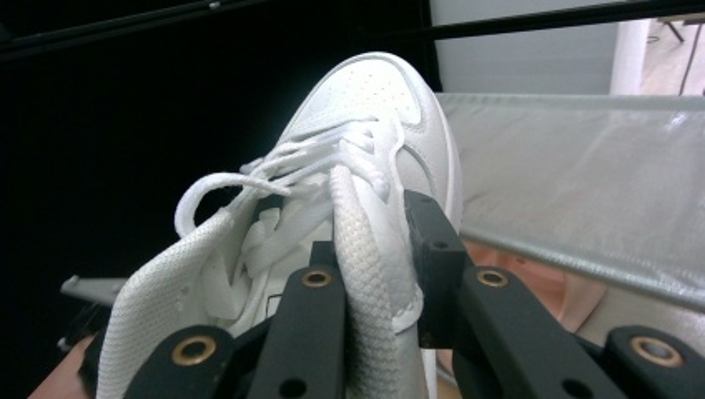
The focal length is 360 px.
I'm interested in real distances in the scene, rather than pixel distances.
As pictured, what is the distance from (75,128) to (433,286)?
3.715 feet

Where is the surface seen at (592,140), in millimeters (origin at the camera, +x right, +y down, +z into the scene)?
(207, -50, 308)

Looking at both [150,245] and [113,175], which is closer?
[113,175]

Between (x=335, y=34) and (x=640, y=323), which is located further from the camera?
(x=335, y=34)

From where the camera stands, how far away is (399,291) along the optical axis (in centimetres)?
7.8

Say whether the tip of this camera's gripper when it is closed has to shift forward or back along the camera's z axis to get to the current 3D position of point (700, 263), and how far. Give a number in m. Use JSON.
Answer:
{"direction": "forward", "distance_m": 0.066}

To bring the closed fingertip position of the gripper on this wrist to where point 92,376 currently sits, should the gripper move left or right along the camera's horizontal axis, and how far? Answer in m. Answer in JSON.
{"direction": "left", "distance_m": 0.199}

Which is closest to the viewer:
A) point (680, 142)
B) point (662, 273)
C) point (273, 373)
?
point (273, 373)

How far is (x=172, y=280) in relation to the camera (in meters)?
0.086

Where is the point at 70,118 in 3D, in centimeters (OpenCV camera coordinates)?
(-71.5, -20.4, 91.2)

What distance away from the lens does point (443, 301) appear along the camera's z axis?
79mm

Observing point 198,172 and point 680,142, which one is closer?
point 680,142

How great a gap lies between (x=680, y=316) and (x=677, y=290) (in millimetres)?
252

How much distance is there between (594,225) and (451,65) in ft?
5.634

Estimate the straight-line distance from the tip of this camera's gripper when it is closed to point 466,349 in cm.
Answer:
5.0

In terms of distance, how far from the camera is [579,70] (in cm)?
143.0

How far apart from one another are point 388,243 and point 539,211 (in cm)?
19.5

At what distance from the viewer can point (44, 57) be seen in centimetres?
85.9

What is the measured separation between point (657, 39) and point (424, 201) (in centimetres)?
418.4

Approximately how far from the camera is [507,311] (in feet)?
0.204

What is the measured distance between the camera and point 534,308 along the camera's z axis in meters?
0.063

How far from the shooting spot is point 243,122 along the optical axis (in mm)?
1238

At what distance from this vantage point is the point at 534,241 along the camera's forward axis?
0.700 ft

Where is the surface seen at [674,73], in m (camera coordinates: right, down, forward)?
(2.125, -0.824, 2.368)

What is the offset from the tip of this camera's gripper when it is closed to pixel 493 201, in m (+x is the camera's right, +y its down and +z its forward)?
(0.094, -0.004, 0.151)

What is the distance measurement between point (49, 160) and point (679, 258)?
1.174 metres

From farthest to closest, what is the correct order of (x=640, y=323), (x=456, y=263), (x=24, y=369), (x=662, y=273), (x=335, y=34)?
(x=335, y=34) → (x=24, y=369) → (x=640, y=323) → (x=662, y=273) → (x=456, y=263)
